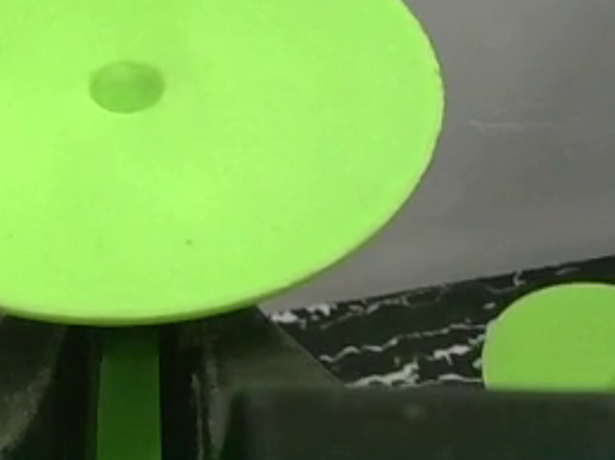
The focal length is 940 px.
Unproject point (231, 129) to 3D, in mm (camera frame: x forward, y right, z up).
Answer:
(104, -9, 11)

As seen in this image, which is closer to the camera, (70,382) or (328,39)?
(70,382)

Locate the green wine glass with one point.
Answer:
[124, 126]

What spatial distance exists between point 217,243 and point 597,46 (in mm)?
737

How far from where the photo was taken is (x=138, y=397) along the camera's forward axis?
0.355ft

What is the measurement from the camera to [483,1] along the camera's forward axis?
0.723m

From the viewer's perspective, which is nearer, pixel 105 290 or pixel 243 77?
pixel 105 290

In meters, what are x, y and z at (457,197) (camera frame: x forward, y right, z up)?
(0.832, 0.127, 0.029)

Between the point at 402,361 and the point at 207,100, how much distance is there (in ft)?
2.215

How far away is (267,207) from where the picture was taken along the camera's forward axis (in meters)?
0.097

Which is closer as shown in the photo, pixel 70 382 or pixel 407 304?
pixel 70 382

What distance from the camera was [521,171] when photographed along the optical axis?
0.833 meters

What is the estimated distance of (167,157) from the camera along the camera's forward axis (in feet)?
0.333

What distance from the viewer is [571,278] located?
845mm

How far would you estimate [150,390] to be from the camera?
0.109m

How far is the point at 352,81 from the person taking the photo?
11.0 centimetres

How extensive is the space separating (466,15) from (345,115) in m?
0.651
